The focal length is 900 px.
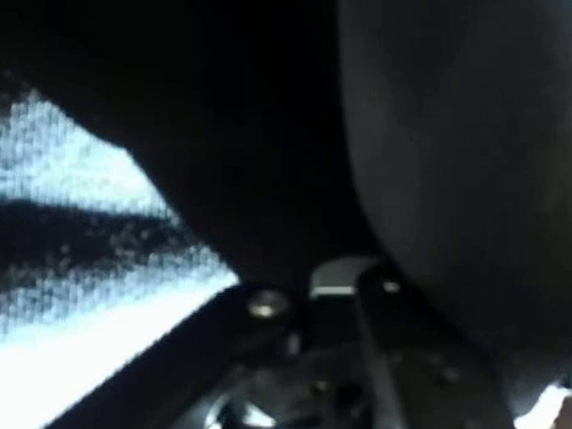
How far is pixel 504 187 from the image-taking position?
0.118m

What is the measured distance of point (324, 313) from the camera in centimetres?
12.9

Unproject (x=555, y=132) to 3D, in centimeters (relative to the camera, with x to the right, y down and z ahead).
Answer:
(3.5, -1.1, 11.6)

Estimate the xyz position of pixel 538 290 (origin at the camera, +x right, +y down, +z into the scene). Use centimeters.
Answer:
(3.4, 1.0, 12.1)

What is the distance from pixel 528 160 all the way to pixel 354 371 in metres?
0.036

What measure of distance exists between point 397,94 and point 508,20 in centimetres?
1.7

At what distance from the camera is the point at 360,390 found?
12.3 cm

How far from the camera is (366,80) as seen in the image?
120 mm

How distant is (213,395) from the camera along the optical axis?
10.4 centimetres

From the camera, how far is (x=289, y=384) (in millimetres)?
118

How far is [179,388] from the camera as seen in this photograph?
0.104 meters

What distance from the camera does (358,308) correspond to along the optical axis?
12.6cm

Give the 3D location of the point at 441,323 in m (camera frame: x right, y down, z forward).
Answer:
(0.020, 0.014, 0.119)

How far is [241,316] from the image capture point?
11.8 cm
